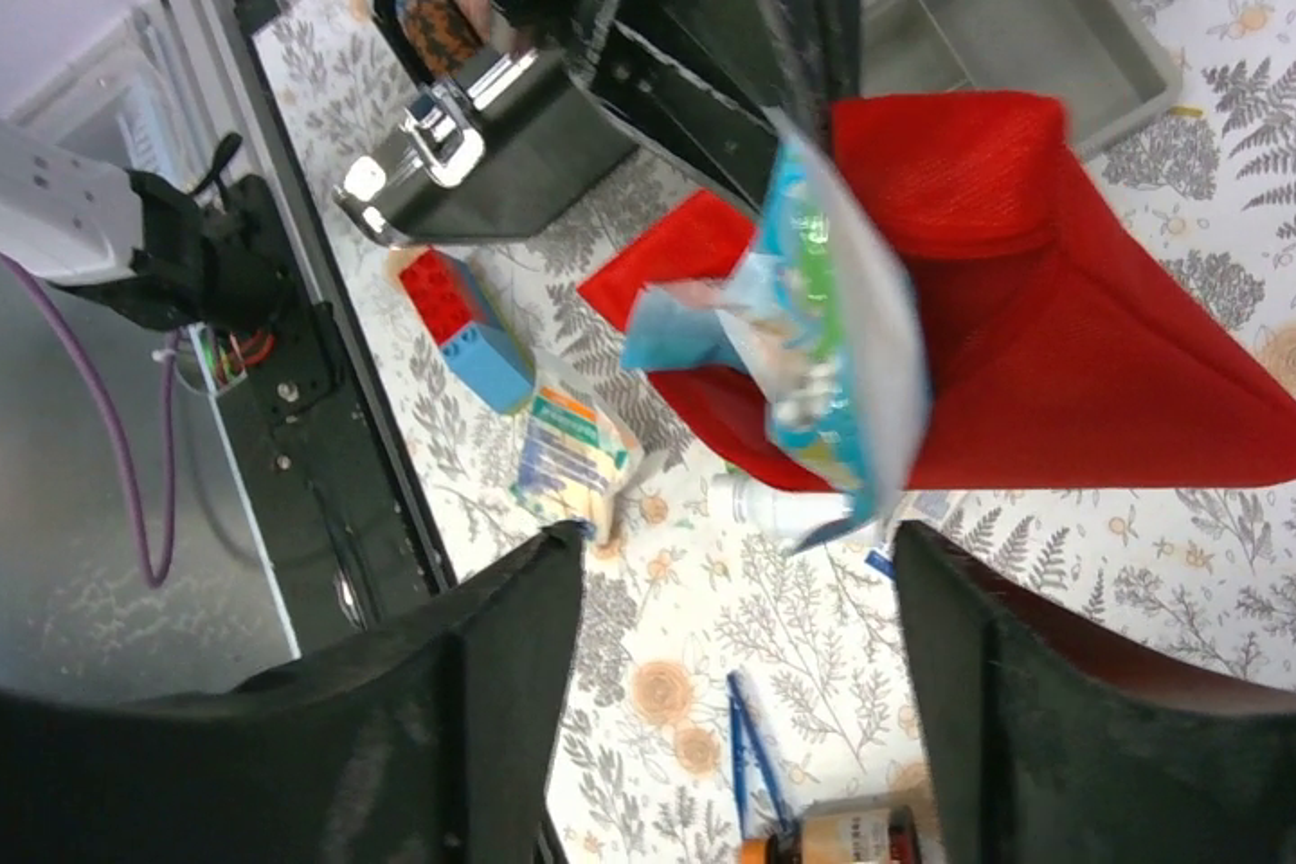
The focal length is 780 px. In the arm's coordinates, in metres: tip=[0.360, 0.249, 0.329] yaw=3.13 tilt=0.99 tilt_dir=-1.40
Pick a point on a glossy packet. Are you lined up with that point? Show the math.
Glossy packet: at (584, 454)
Spot straight below the gripper: (892, 520)
Gap right in the image ~ -0.190 m
Gap up in the image ~ 0.043 m
Image right, in the arm's axes = (cos(yaw), sin(yaw)) = (cos(3.13), sin(3.13)) = (-1.000, 0.012)
Image up, in the arm's axes = (-sin(yaw), cos(yaw)) = (-0.012, -1.000)
Move = gap right * image right + gap up * image up = -0.190 * (-1.000, 0.012) + 0.043 * (-0.012, -1.000) = (0.189, -0.045) m
New position = tip + move = (0.360, 0.249) + (0.189, -0.045) = (0.549, 0.204) m
Length of the move = sqrt(0.189**2 + (-0.045)**2) = 0.194 m
Lined up (within 0.02 m)? 0.194 >= 0.02, so no
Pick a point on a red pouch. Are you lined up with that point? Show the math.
Red pouch: at (1097, 386)
Spot straight below the gripper: (892, 520)
Gap right in the image ~ 0.071 m
Gap up in the image ~ 0.032 m
Image right, in the arm's axes = (cos(yaw), sin(yaw)) = (cos(3.13), sin(3.13)) = (-1.000, 0.012)
Image up, in the arm's axes = (-sin(yaw), cos(yaw)) = (-0.012, -1.000)
Move = gap right * image right + gap up * image up = 0.071 * (-1.000, 0.012) + 0.032 * (-0.012, -1.000) = (-0.071, -0.031) m
New position = tip + move = (0.360, 0.249) + (-0.071, -0.031) = (0.289, 0.218) m
Length of the move = sqrt((-0.071)**2 + (-0.031)**2) = 0.077 m
Lined up (within 0.02 m)? 0.077 >= 0.02, so no
